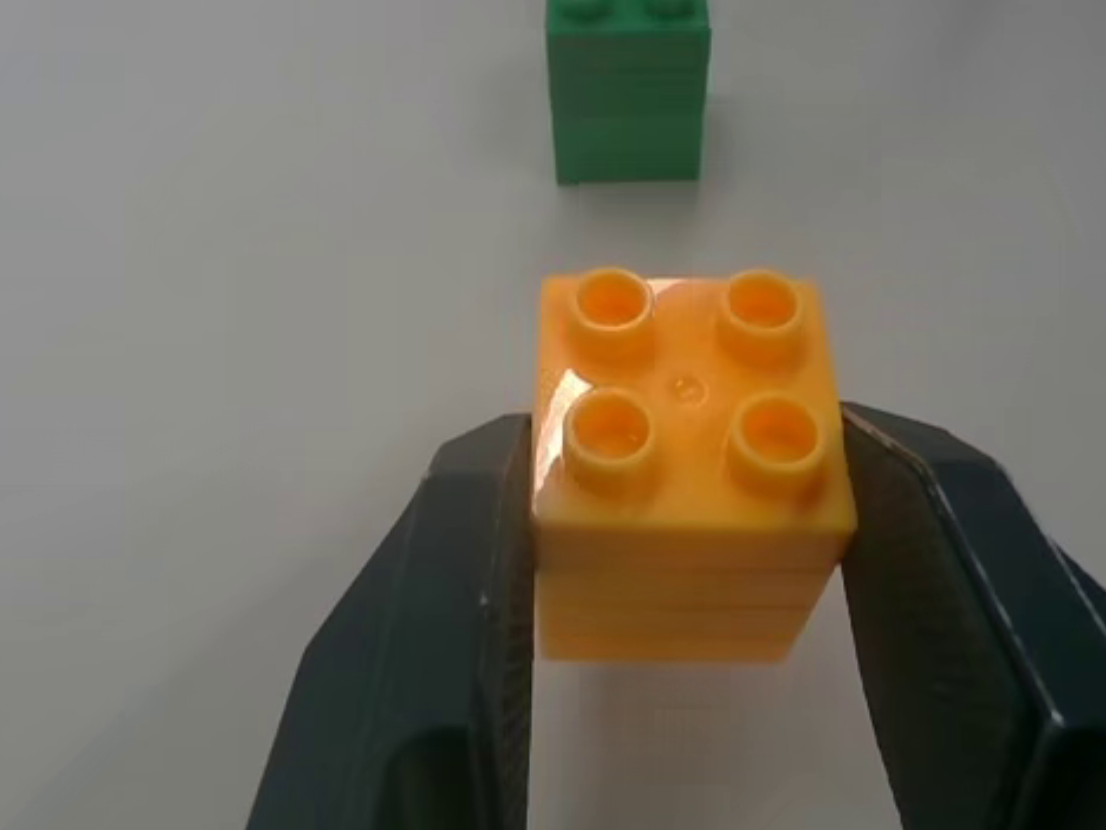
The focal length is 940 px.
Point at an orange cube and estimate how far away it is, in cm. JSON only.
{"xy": [691, 493], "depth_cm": 8.8}
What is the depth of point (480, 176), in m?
0.194
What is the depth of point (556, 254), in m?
0.181
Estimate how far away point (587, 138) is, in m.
0.183
